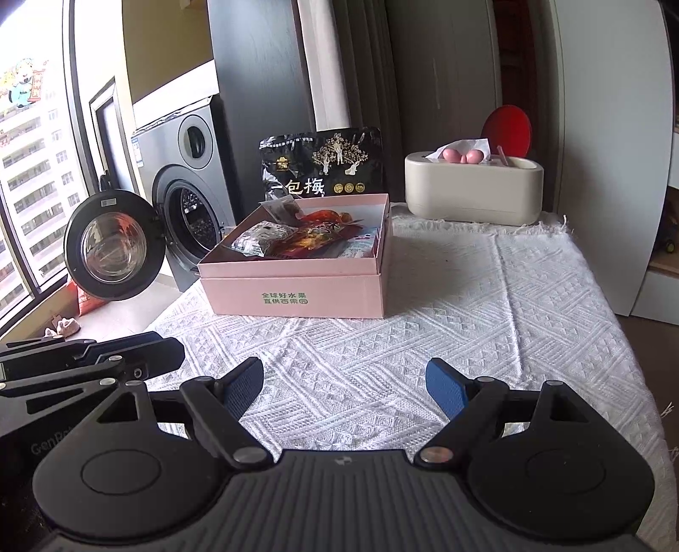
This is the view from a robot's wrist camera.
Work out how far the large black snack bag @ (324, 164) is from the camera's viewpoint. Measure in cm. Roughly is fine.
54 cm.
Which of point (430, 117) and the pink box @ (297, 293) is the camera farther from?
Point (430, 117).
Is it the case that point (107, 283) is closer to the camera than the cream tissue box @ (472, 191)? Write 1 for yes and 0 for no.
0
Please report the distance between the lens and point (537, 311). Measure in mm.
289 mm.
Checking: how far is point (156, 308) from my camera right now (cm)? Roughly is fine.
140 cm.
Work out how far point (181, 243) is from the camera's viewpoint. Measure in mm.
1244 mm.
